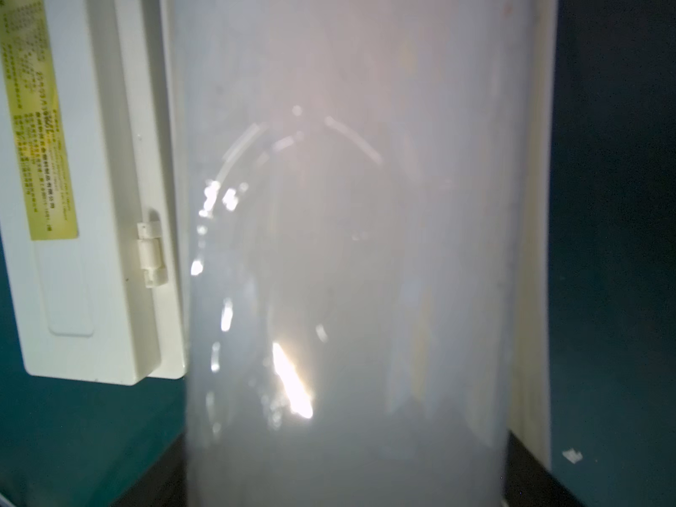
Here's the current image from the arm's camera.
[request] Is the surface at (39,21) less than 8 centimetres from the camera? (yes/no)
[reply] no
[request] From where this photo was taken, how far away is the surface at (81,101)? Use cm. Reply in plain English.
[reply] The surface at (81,101) appears at a camera distance of 11 centimetres.
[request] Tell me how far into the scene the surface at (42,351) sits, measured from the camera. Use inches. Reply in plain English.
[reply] In camera coordinates, the surface at (42,351) has a depth of 6 inches.
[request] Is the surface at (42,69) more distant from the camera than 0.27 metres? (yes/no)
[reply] no
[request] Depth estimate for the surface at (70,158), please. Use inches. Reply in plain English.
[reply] The z-distance from the camera to the surface at (70,158) is 5 inches.
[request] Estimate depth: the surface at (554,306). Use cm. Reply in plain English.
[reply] From the lens, the surface at (554,306) is about 12 centimetres away.
